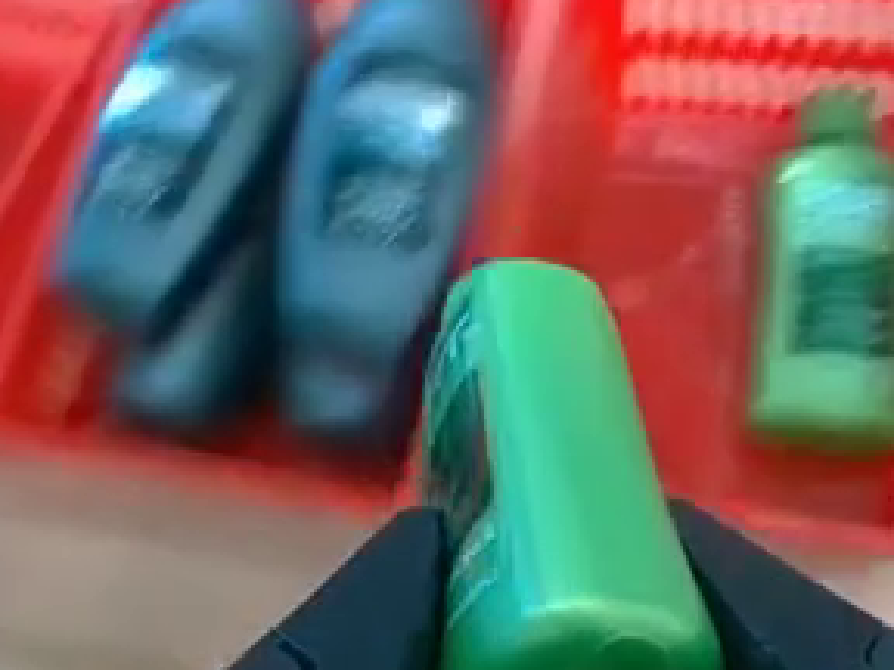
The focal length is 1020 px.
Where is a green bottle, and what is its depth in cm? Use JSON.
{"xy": [578, 662], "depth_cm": 7.6}
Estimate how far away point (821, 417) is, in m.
0.250
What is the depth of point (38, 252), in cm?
25.8
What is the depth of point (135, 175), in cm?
24.4
